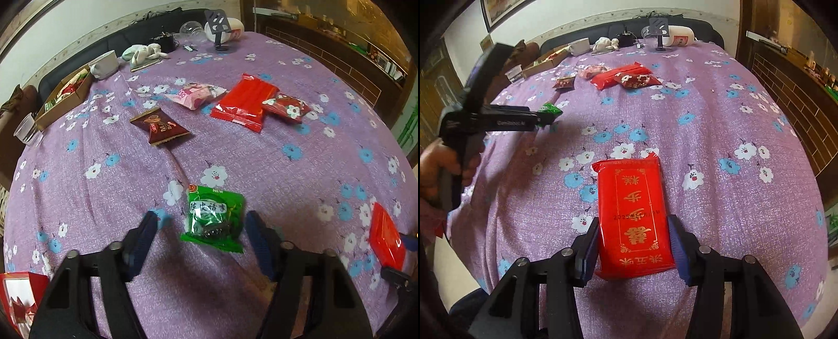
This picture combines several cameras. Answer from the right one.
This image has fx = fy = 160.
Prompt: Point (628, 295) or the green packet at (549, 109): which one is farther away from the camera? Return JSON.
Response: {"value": "green packet at (549, 109)"}

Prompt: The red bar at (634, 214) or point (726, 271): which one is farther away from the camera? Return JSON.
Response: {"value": "red bar at (634, 214)"}

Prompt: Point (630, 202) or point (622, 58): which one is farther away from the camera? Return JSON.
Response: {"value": "point (622, 58)"}

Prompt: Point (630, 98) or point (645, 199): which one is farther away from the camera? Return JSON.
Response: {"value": "point (630, 98)"}

